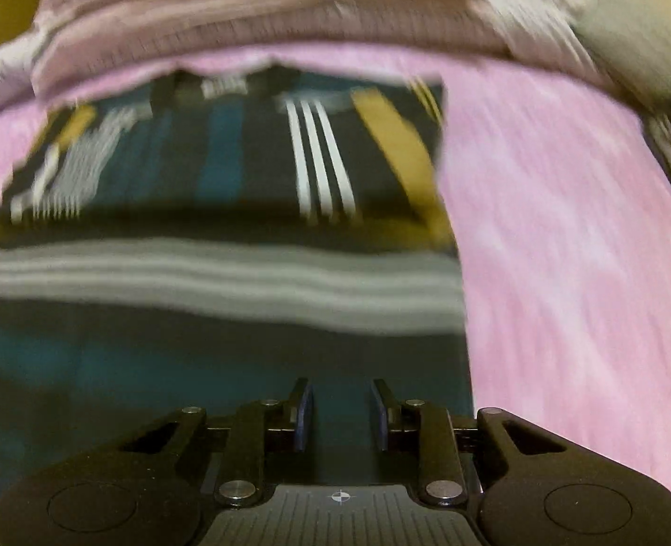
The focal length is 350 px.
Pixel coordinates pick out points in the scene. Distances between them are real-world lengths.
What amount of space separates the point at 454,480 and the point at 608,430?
18.3 centimetres

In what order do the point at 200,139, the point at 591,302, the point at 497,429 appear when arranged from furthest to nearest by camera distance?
the point at 200,139 → the point at 591,302 → the point at 497,429

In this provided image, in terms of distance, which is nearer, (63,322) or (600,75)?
(63,322)

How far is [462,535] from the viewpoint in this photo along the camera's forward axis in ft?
0.136

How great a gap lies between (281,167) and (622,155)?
0.464 m

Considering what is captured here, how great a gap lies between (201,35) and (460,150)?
0.419 metres

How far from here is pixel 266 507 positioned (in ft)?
0.166

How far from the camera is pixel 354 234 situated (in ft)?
0.734

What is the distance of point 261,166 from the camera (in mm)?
247

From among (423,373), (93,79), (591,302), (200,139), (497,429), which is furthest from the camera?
(93,79)

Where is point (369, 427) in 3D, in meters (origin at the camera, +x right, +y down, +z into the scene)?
(0.016, 0.072, 0.152)

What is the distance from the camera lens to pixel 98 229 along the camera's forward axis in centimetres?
22.4

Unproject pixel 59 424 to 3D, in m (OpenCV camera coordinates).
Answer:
(-0.156, 0.080, 0.138)

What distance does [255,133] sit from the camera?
0.905ft

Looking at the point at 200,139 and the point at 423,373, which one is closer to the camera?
the point at 423,373

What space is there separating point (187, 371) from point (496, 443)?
0.151 meters

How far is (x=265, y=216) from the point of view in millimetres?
227

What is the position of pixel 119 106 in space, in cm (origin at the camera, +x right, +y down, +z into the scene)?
(-25.5, -20.4, 32.7)

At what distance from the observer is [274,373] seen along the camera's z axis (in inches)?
6.61

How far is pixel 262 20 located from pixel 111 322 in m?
0.465

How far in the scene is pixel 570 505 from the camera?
42 mm

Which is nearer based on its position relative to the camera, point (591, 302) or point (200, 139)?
point (591, 302)

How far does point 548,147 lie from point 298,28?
381 millimetres
